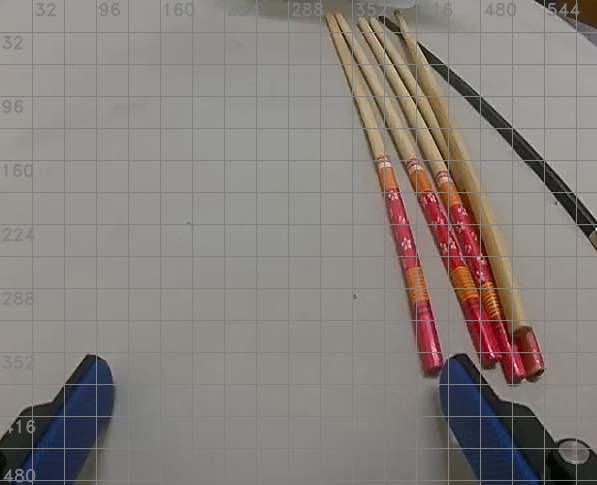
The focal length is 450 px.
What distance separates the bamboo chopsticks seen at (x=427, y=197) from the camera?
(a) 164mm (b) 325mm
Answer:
a
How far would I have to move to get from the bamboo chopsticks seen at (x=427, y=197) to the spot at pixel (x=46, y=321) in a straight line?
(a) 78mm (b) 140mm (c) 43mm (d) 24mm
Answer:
b
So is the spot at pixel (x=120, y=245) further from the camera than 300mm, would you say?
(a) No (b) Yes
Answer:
a
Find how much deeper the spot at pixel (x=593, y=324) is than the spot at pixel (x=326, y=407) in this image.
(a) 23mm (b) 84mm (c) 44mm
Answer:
a
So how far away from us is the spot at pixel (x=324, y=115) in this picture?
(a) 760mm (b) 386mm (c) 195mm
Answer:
c
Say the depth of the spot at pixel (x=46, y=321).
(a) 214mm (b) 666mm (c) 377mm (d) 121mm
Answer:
d
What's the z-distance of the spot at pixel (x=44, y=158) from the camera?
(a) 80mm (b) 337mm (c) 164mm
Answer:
c
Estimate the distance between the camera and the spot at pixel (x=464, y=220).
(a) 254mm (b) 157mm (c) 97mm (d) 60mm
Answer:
b
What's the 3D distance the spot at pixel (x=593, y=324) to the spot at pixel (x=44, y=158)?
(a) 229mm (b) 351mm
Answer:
a
